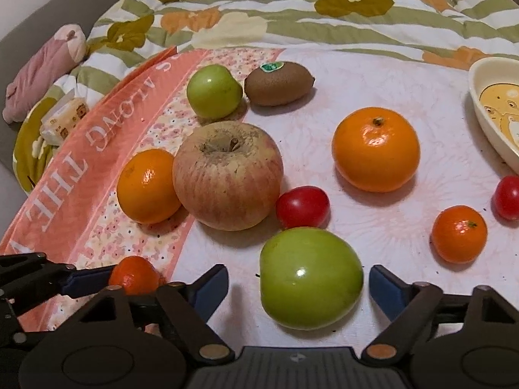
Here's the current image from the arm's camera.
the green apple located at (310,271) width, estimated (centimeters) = 5.1
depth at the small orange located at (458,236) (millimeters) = 147
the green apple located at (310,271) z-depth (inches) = 5.1
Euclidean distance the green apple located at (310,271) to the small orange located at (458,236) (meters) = 0.091
